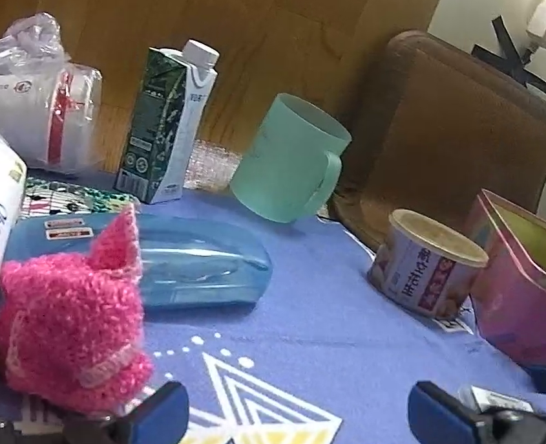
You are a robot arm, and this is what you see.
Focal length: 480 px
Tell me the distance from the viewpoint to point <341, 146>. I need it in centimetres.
Approx. 40.2 cm.
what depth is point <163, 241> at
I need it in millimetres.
Approx. 244 mm.
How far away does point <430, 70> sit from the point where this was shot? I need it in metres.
Approx. 0.497 m.
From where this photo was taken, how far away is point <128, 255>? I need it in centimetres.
Approx. 15.4 cm.
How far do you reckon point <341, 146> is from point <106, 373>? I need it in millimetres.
Approx. 307 mm.
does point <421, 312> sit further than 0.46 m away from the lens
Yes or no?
No.
